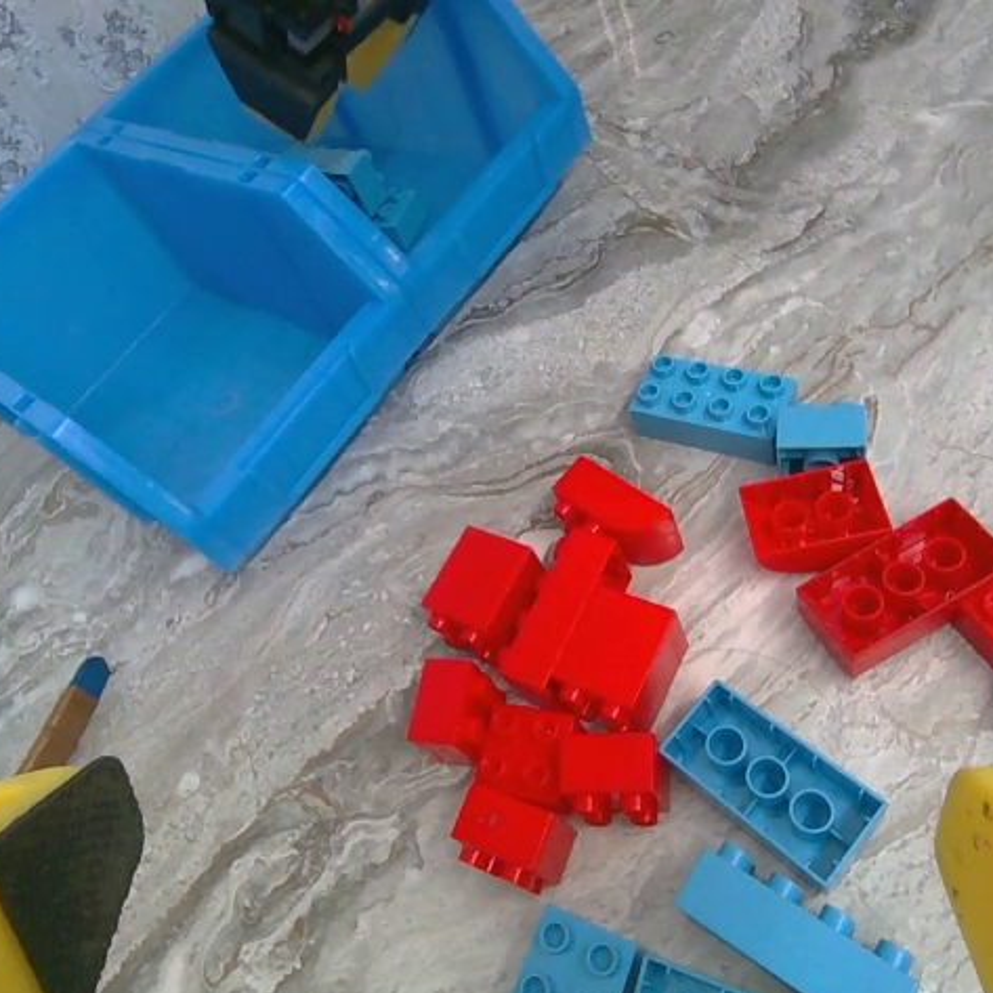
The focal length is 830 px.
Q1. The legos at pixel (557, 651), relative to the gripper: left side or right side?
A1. right

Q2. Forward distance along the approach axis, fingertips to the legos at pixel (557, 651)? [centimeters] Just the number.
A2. 17.4

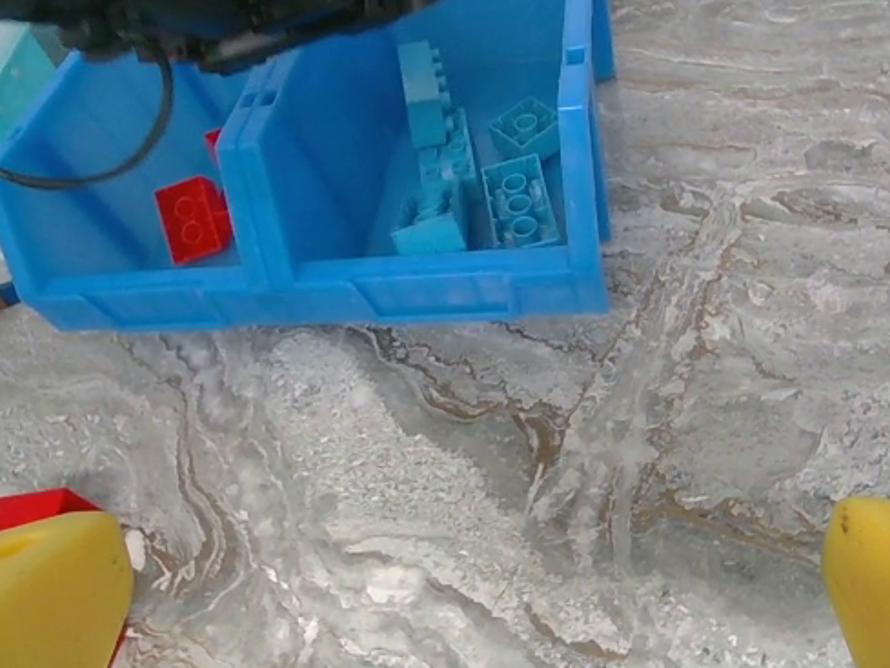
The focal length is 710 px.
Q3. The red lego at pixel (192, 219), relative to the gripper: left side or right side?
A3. left

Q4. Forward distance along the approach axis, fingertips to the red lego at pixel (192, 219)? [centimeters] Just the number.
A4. 33.3

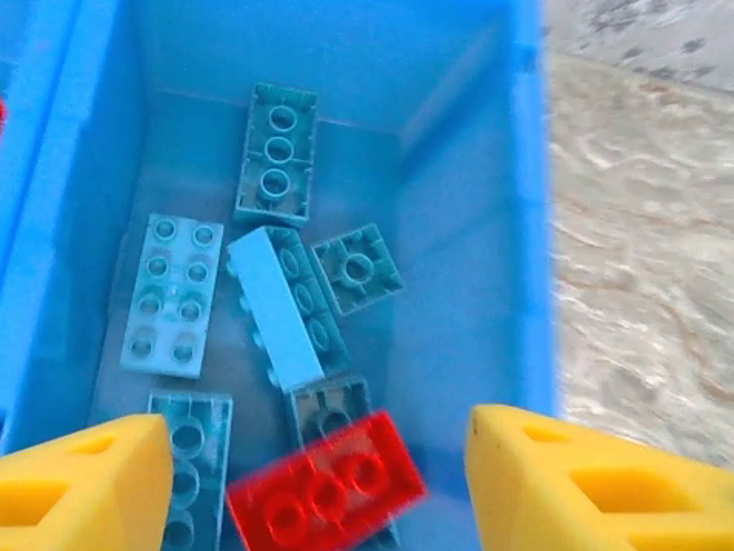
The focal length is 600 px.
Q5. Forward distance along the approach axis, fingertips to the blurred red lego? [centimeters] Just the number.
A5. 7.8

